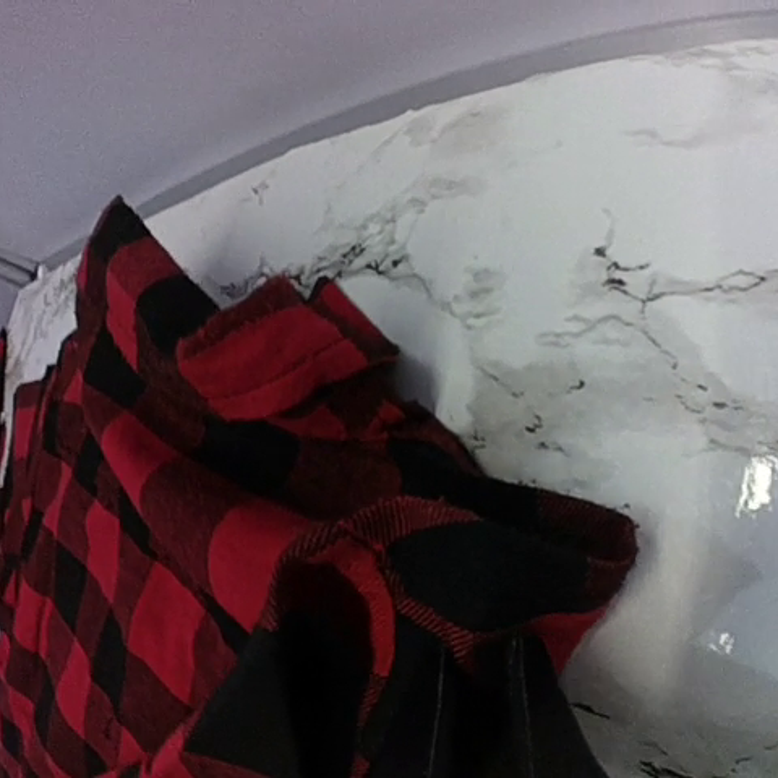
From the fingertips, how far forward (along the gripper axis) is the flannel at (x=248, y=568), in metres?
0.027 meters
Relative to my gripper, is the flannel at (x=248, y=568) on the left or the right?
left
